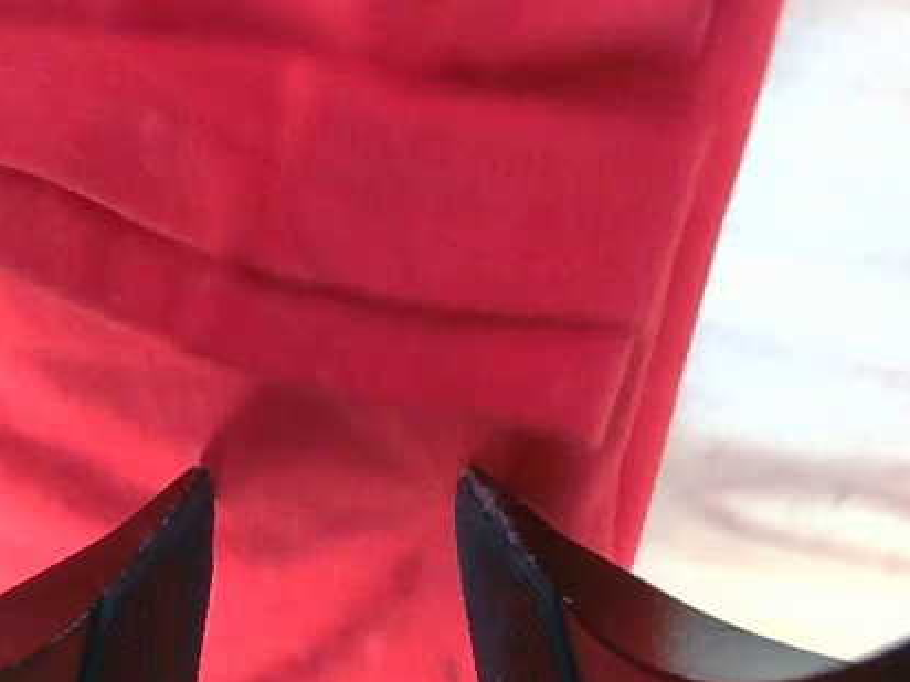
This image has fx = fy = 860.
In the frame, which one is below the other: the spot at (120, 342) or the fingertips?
In the frame, the fingertips are below the spot at (120, 342).

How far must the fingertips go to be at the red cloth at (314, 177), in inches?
Around 2.3in to the red cloth at (314, 177).

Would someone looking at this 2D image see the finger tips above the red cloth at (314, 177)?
No.

